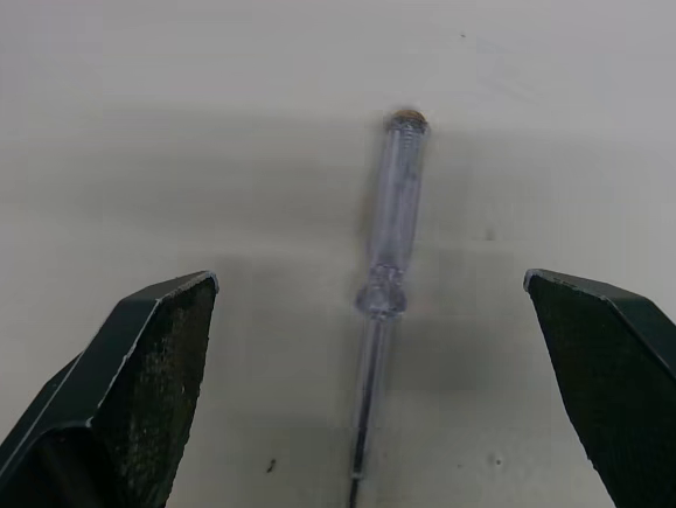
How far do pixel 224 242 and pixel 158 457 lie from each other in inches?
2.70

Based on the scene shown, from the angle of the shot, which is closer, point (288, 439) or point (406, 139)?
point (288, 439)

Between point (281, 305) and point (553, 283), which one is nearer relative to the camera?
point (553, 283)

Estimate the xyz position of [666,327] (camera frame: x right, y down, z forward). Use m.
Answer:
(0.049, 0.011, 0.068)

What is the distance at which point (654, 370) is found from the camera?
0.064m

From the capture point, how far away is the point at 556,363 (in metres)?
0.091

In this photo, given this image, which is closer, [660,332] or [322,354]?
[660,332]

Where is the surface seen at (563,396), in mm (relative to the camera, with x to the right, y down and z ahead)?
(44, 28, 88)

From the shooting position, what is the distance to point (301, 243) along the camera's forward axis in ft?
0.415

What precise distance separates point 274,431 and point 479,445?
0.158 feet

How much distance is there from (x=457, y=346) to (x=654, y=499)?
5.2 cm

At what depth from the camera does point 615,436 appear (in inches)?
2.83

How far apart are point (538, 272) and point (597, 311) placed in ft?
0.079

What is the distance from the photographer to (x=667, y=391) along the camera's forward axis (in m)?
0.062

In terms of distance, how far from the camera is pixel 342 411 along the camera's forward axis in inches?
4.40

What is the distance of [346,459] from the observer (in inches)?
4.27

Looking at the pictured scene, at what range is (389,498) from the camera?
0.105 meters

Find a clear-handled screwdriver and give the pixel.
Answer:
(389, 259)
